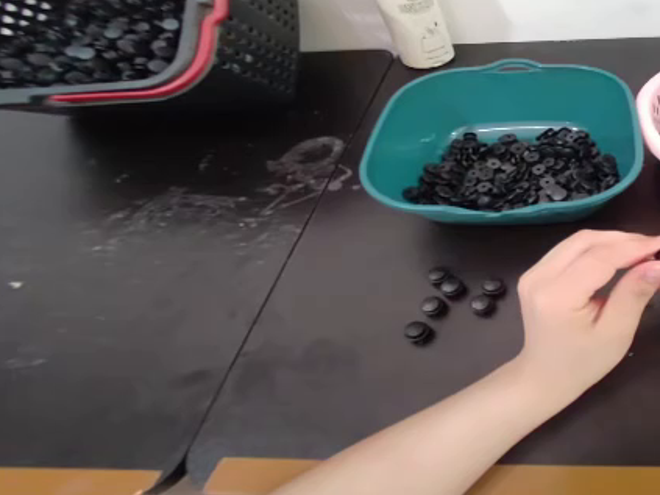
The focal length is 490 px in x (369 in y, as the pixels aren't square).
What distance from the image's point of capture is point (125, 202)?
0.605 metres

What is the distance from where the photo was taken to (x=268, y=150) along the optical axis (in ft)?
1.899

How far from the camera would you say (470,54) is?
1.945ft

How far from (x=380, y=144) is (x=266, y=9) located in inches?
10.33

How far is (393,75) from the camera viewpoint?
1.990ft

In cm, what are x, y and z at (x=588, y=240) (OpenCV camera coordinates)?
(12.3, 0.2, 23.6)

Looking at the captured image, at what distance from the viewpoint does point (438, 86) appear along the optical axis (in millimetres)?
439

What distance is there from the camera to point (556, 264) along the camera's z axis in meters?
0.243

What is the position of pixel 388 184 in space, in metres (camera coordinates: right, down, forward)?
(0.039, -0.063, 0.411)

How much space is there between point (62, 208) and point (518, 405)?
0.520m

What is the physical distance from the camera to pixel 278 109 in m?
0.624

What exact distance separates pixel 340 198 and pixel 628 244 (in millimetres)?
310

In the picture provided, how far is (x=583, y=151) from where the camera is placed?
15.19 inches

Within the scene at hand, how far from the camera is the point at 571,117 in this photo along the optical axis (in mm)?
413

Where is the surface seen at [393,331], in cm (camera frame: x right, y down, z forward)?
(4.4, 7.8, 39.2)
